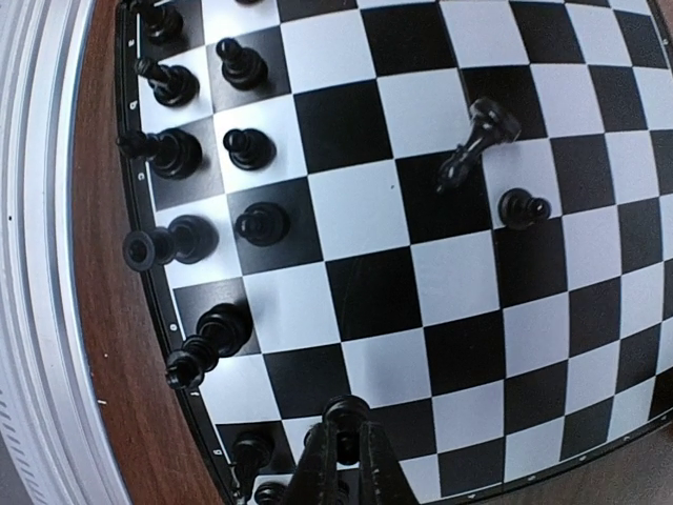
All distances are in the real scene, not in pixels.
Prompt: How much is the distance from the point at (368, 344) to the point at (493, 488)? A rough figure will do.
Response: Close to 11 centimeters.

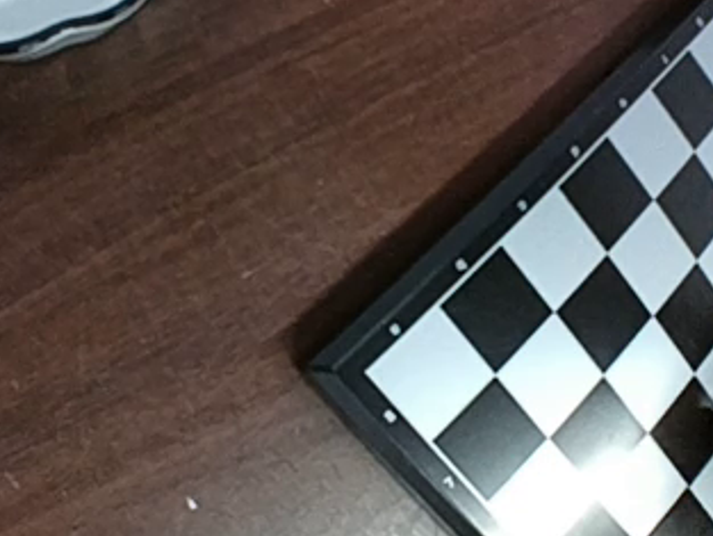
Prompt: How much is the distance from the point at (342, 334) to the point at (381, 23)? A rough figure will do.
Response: Close to 11 centimeters.

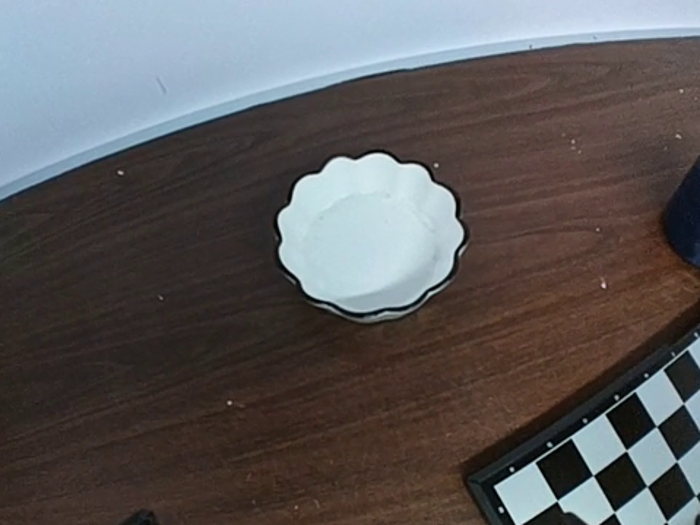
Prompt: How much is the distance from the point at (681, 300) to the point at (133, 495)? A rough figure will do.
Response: Close to 47 centimeters.

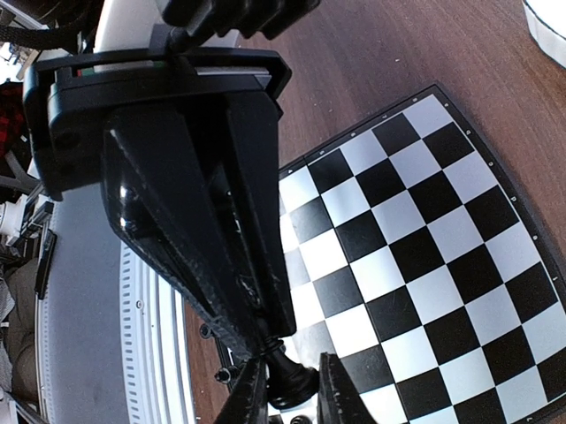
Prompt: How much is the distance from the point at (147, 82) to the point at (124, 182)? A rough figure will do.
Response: Close to 3 centimeters.

